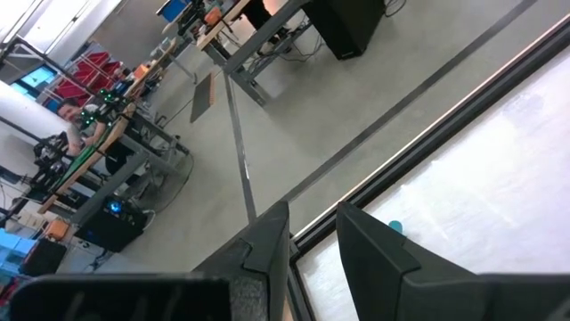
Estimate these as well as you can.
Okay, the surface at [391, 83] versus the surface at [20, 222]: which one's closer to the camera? the surface at [391, 83]
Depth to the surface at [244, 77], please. 2.9 meters
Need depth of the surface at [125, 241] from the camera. 3.1 meters
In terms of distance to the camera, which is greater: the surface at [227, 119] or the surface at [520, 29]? the surface at [227, 119]
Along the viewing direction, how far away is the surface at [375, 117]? 1.8 meters
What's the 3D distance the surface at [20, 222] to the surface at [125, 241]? 1.5 meters
